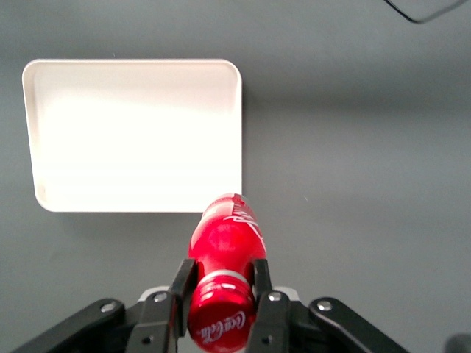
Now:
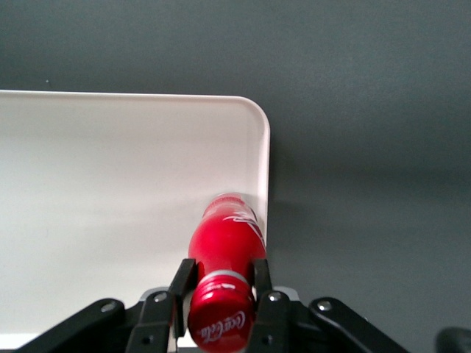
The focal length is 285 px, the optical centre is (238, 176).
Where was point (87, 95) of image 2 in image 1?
[137, 62]
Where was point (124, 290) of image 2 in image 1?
[158, 175]
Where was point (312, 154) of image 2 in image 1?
[265, 94]
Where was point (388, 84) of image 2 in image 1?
[311, 52]
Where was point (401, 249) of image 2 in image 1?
[322, 154]
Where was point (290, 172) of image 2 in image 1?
[252, 105]
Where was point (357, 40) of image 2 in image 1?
[291, 25]
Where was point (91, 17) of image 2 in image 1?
[139, 17]
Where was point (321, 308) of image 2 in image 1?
on the gripper
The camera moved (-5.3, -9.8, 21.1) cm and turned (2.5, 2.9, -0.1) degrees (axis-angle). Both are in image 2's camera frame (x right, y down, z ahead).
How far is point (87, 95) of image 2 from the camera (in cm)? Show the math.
Same point in image 1: (137, 62)
Lens distortion: small
Corrected for the turn = (137, 62) rotated by (-2.5, -2.9, 0.1) degrees = (122, 74)
Shift in x = 122 − 87 = 35 px
Pixels from centre = 122 − 238 = -116 px
Depth = (focal length × move right − pixels from centre × move ahead) / shift = (285 × (-5.3) − (-116) × 21.1) / 35 = (-1510.5 − (-2447.6)) / 35 = 937.1 / 35 = 26.8 cm
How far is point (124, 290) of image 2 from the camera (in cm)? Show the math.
Same point in image 1: (158, 175)
Lens distortion: small
Corrected for the turn = (158, 175) rotated by (-2.5, -2.9, 0.1) degrees = (142, 187)
Shift in y = 187 − 290 = -103 px
Pixels from centre = 187 − 176 = 11 px
Depth = (focal length × move down − pixels from centre × move ahead) / shift = (285 × (-9.8) − 11 × 21.1) / (-103) = (-2793 − 232.1) / (-103) = -3025.1 / (-103) = 29.4 cm
